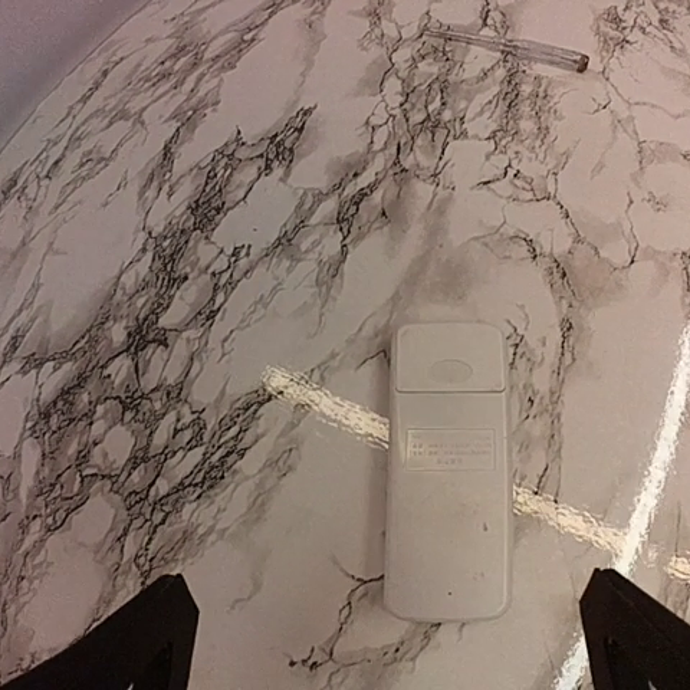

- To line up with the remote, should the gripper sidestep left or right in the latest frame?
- right
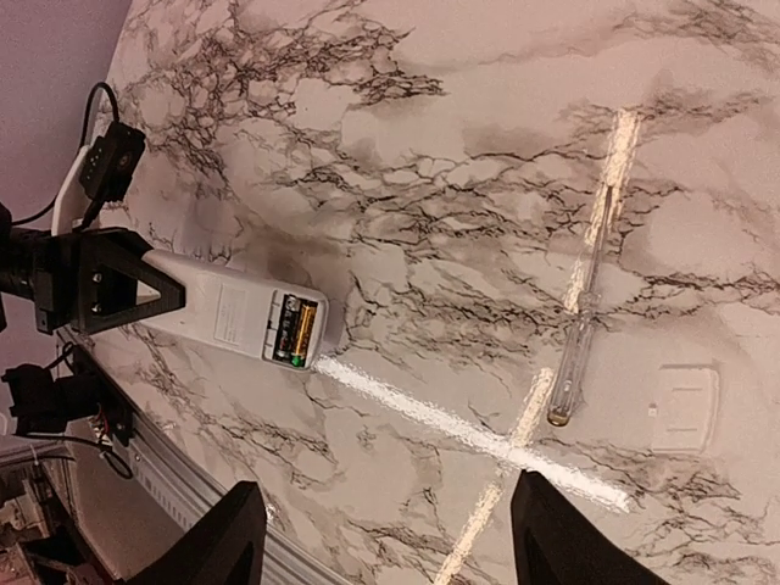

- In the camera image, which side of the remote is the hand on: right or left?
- right
